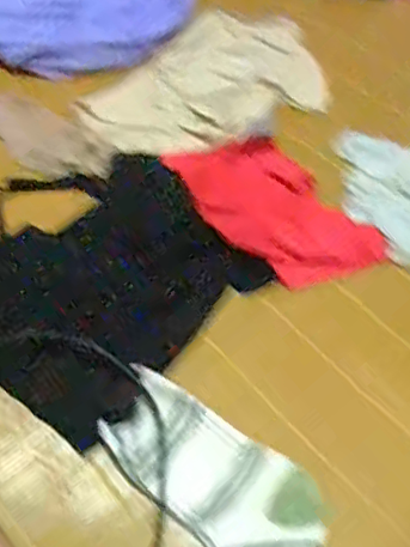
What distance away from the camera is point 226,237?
0.620m

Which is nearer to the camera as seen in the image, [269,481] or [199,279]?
[269,481]

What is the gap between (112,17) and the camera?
0.811 meters

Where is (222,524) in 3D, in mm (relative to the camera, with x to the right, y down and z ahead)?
(13, 177, 490)

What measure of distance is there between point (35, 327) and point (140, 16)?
45.0 cm

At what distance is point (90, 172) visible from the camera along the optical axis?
664 millimetres

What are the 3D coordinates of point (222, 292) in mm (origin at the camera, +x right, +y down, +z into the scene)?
(16, 17, 607)

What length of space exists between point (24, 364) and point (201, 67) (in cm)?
39.8

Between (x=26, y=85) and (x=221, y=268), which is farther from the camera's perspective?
(x=26, y=85)

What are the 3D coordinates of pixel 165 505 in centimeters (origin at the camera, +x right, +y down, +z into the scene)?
(-2.8, 16.6, 49.5)

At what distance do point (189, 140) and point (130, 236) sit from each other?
13.3cm

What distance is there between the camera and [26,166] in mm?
669

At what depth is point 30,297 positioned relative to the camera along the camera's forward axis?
592 mm

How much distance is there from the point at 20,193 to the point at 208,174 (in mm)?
187

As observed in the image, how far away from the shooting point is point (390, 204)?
668 mm

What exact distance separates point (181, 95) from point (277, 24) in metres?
0.189

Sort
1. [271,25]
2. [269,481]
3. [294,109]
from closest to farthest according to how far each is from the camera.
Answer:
[269,481], [294,109], [271,25]

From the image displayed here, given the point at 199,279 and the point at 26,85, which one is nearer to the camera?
the point at 199,279

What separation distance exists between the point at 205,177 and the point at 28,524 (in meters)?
0.341

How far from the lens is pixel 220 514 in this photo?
0.494 metres

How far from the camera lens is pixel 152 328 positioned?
60.1 centimetres

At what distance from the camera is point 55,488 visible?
0.505 meters

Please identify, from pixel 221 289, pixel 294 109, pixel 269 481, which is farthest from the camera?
pixel 294 109
